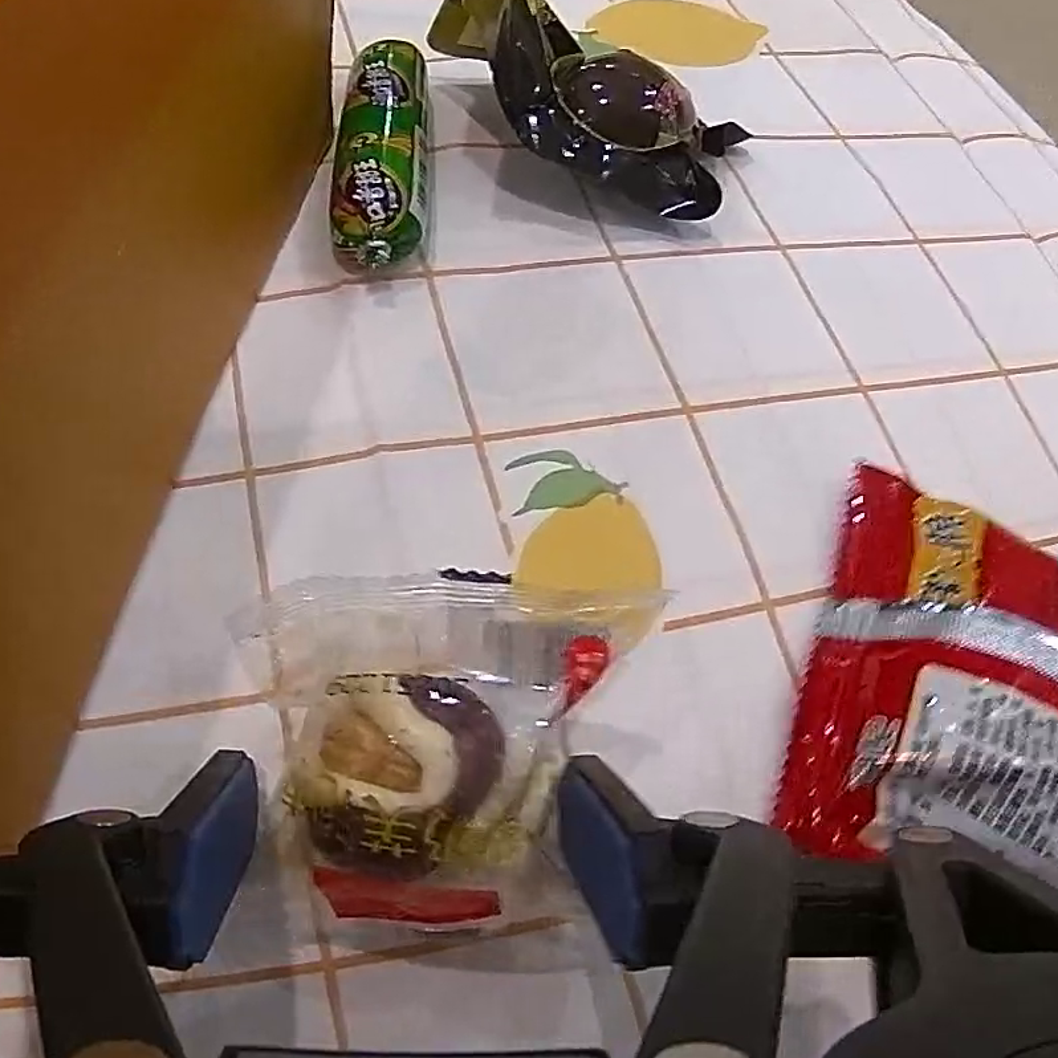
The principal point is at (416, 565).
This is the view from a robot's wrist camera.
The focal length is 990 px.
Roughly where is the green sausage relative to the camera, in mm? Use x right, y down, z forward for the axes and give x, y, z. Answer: (-7, -91, 219)
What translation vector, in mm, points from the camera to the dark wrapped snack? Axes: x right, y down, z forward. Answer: (45, -112, 226)
